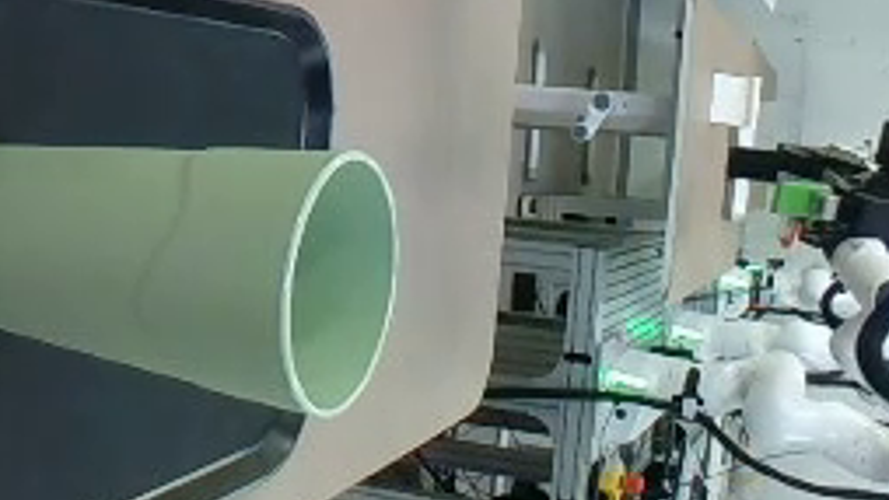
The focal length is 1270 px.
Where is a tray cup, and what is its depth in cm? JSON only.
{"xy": [162, 270], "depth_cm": 38.4}
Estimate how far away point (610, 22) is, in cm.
443.9
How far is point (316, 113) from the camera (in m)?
0.73
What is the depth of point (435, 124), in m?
0.94
